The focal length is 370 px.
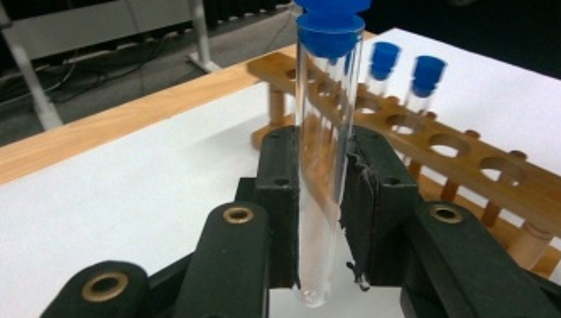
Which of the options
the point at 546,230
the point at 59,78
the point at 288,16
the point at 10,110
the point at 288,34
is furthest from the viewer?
the point at 288,16

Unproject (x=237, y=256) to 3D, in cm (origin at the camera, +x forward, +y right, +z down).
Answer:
(6.1, -0.7, 1.6)

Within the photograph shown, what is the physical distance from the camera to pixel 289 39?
224.8 cm

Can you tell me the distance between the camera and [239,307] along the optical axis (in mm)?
52

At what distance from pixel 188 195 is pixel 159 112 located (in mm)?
177

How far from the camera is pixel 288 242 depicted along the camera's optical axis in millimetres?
81

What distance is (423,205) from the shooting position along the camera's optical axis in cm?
7.5

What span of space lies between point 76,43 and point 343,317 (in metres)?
1.660

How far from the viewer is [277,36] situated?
2.295m

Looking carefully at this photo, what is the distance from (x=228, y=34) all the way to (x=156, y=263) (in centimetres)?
224.0

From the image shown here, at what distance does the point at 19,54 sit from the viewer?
136.6cm

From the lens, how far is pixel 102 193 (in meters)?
0.303

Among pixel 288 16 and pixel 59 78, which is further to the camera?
pixel 288 16

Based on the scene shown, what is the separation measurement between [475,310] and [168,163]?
0.309m

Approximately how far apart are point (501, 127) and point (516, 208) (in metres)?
0.225

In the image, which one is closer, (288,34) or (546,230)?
(546,230)

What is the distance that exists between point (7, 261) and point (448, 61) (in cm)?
50.8

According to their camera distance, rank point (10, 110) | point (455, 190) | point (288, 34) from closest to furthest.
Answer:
point (455, 190), point (10, 110), point (288, 34)

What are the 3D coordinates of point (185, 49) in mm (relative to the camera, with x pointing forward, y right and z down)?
(2096, -549, -628)

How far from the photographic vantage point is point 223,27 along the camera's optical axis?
7.897ft

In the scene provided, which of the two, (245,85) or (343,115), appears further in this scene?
(245,85)

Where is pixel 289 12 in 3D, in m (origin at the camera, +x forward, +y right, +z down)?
(2.631, 0.068, -1.064)

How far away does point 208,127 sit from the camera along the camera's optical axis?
0.374m
